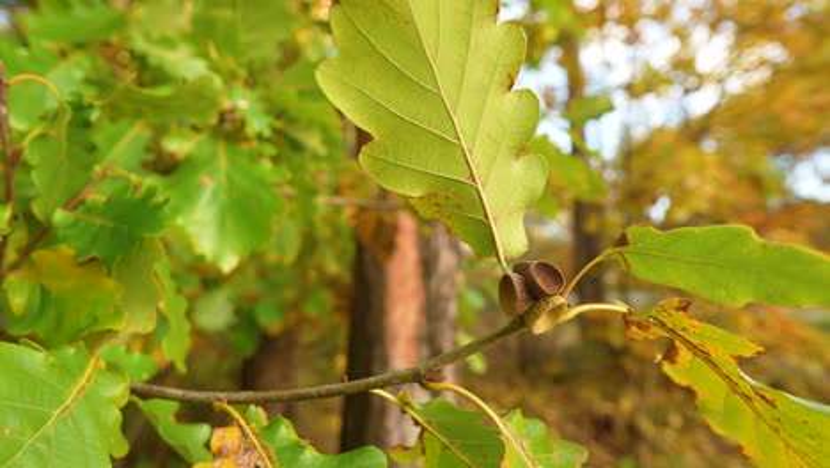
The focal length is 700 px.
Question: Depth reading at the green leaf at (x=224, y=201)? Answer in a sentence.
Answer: Seen from the camera, the green leaf at (x=224, y=201) lies at a depth of 35 centimetres.

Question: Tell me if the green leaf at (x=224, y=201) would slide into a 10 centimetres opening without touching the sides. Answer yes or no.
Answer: Yes

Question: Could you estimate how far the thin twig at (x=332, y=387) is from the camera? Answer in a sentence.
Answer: The camera sees the thin twig at (x=332, y=387) at a depth of 21 centimetres.

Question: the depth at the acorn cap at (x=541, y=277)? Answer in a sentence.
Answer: In camera coordinates, the acorn cap at (x=541, y=277) has a depth of 20 centimetres.

